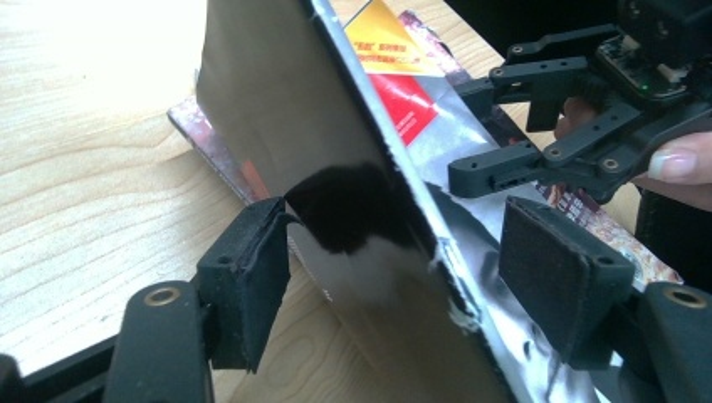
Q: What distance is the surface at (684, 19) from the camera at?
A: The surface at (684, 19) sits about 0.150 metres away.
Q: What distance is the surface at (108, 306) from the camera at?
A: The surface at (108, 306) sits about 0.137 metres away.
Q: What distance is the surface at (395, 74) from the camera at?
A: The surface at (395, 74) sits about 0.185 metres away.
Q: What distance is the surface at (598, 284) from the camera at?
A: The surface at (598, 284) sits about 0.066 metres away.
